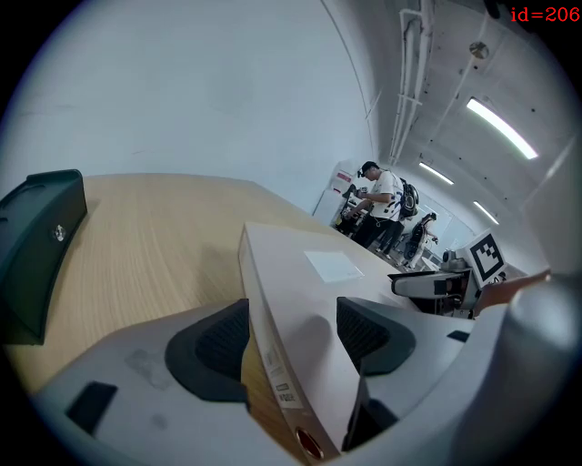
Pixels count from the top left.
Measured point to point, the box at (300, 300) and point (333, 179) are 1804 millimeters apart.
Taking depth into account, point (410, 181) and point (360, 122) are 3876 millimeters apart.
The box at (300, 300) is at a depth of 109 millimeters.
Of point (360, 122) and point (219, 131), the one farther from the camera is point (360, 122).
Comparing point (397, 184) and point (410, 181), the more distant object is point (410, 181).
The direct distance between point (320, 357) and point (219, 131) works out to 721 millimeters.
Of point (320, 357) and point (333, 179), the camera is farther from point (333, 179).
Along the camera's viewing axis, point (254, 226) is 186 millimeters out.
